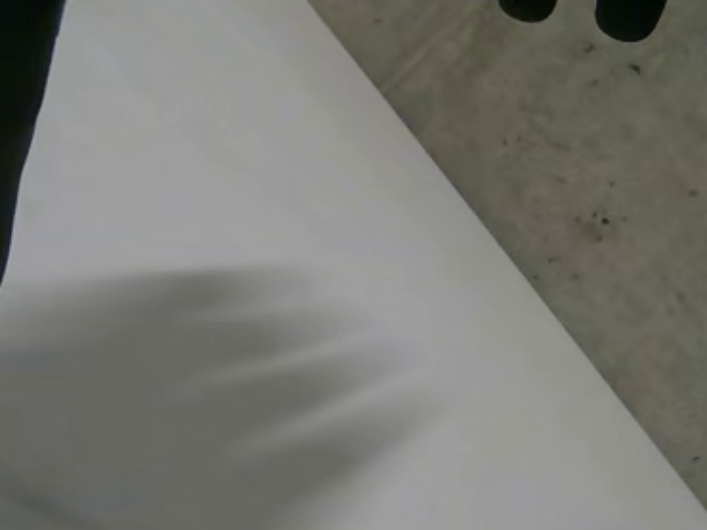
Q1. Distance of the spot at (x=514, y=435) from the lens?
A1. Approx. 36.4 cm.

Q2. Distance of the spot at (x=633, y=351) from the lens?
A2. Approx. 57.5 cm.

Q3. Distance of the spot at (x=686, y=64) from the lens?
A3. Approx. 55.1 cm.

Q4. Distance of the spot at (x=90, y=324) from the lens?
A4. Approx. 20.7 cm.

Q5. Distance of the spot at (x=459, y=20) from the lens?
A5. Approx. 63.0 cm.

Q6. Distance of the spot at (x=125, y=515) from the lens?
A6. Approx. 17.3 cm.

